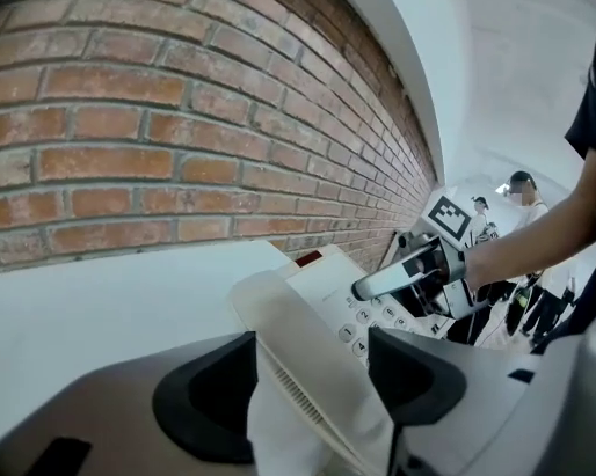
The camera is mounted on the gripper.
need distance the point at (462, 225) to the point at (173, 312)
[A] 41.3 cm
[B] 65.1 cm
[C] 26.2 cm
[D] 102.5 cm
Answer: A
For the log: distance between the point at (399, 159) and the point at (266, 152)?
[A] 37.6 cm
[B] 81.7 cm
Answer: B
So which is further, the point at (266, 152) or the point at (173, 312)?
[A] the point at (266, 152)
[B] the point at (173, 312)
Answer: A
Let me know the depth of the point at (227, 197).
[A] 34.9 cm
[B] 21.1 cm
Answer: A
I wonder if the point at (190, 108) is further away from the camera than the point at (462, 189).
[A] Yes
[B] No
Answer: B
camera to the point at (462, 225) distance pls
[A] 16.7 cm
[B] 29.5 cm
[C] 52.0 cm
Answer: A
What's the distance between the point at (462, 189) and the point at (190, 108)?
[A] 70.3 cm
[B] 150.1 cm
[C] 320.5 cm
Answer: C
